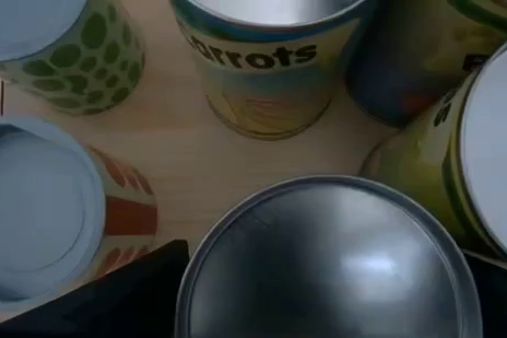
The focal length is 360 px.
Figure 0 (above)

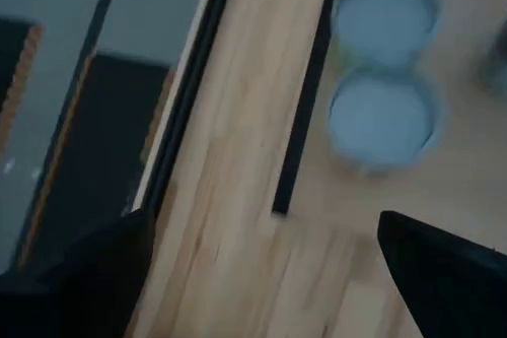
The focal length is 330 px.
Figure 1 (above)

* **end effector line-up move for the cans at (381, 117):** 72 millimetres right and 18 millimetres up
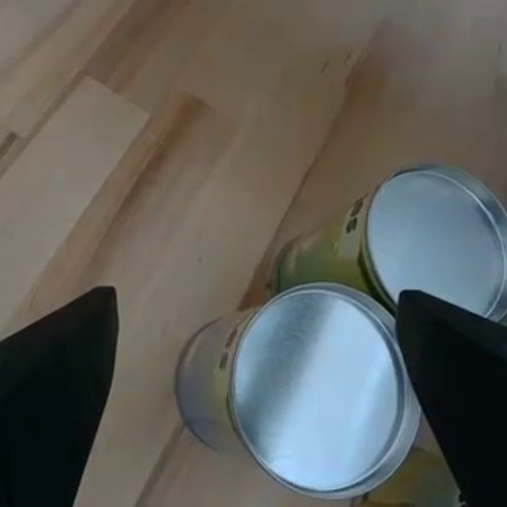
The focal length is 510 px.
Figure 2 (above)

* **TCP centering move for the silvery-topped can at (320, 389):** 22 millimetres right and 51 millimetres down
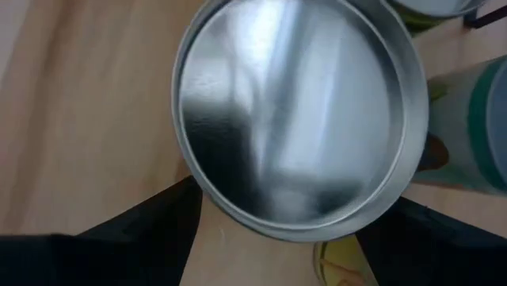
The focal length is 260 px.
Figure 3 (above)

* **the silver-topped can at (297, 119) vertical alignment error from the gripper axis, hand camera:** 36 millimetres up
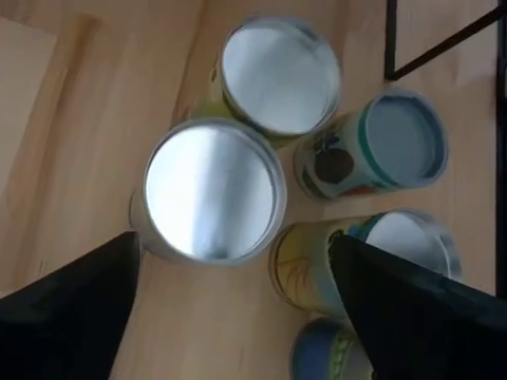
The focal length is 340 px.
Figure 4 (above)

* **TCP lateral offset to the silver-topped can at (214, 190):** 9 millimetres left
